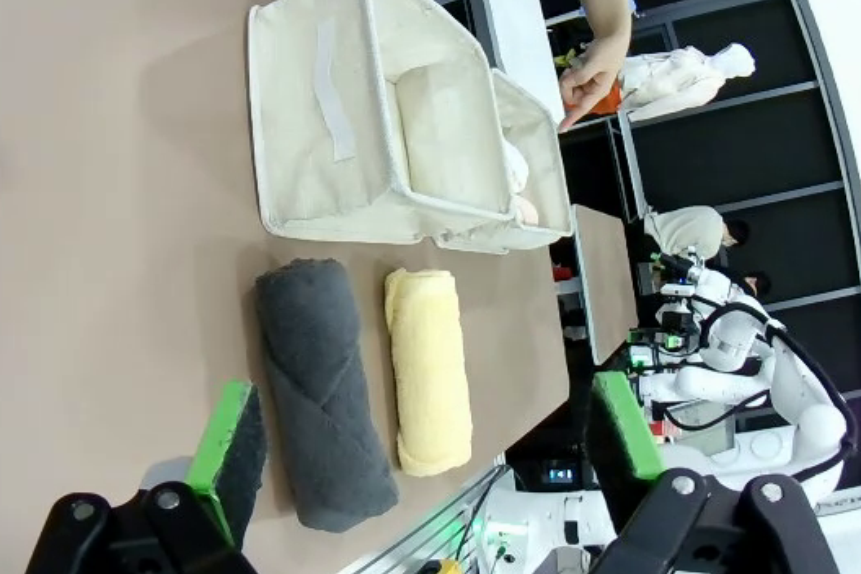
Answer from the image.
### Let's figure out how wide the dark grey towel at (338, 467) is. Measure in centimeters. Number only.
7.3

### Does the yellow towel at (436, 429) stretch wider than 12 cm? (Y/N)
N

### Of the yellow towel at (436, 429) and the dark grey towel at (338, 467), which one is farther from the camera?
yellow towel

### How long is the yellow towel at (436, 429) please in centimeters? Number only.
20.8

